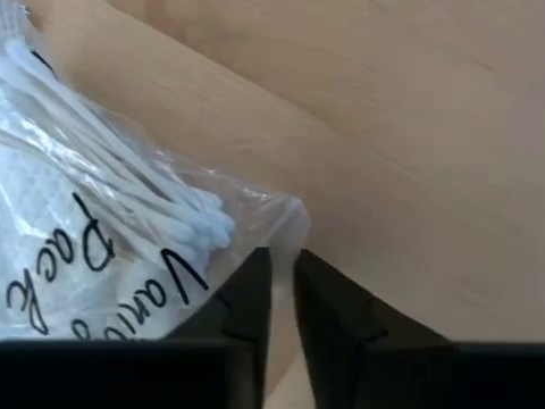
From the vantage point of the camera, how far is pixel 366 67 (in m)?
0.096

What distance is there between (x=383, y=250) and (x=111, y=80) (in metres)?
0.093

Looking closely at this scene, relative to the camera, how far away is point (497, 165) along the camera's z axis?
0.098 m

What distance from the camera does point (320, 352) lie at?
81mm

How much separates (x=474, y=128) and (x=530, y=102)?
14 millimetres

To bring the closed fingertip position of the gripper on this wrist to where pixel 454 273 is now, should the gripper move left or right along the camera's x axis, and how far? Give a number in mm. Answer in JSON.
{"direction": "right", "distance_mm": 47}

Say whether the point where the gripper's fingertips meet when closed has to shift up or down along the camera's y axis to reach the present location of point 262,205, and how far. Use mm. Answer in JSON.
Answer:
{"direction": "up", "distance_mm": 18}

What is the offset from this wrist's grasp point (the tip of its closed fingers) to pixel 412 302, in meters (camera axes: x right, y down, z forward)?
(0.037, 0.011, 0.001)

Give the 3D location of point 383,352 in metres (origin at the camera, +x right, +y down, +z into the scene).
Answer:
(0.016, 0.022, 0.056)

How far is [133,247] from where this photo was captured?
105 millimetres

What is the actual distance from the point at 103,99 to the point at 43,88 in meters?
0.016

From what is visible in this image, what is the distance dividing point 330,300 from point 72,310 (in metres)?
0.080

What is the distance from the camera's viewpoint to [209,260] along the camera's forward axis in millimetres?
105

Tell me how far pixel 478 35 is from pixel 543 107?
2.4 cm

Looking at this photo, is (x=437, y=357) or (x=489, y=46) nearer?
(x=437, y=357)

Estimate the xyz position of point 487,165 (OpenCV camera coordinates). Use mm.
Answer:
(55, -10, 98)

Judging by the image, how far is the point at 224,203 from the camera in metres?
0.104

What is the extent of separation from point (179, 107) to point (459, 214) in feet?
0.272

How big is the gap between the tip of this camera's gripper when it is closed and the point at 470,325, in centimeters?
5.6

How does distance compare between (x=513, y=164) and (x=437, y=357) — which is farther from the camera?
(x=513, y=164)

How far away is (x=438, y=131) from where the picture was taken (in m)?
0.098

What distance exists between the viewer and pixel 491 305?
0.108m

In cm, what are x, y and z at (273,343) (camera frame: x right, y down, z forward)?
(0.0, 4.5, 12.0)

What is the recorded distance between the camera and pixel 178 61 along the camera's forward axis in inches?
4.00

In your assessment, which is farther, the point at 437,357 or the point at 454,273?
the point at 454,273
